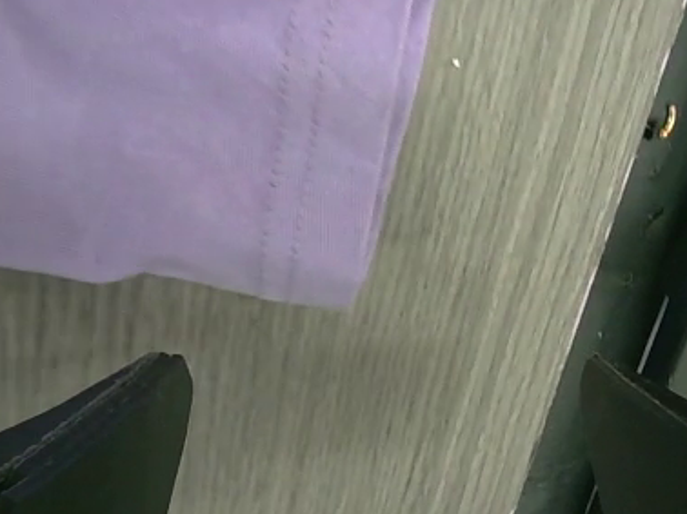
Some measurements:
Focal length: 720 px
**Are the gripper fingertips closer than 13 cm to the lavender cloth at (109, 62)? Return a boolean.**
True

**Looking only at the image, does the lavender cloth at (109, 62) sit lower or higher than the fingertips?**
Higher

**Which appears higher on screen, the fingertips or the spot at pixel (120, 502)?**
The fingertips

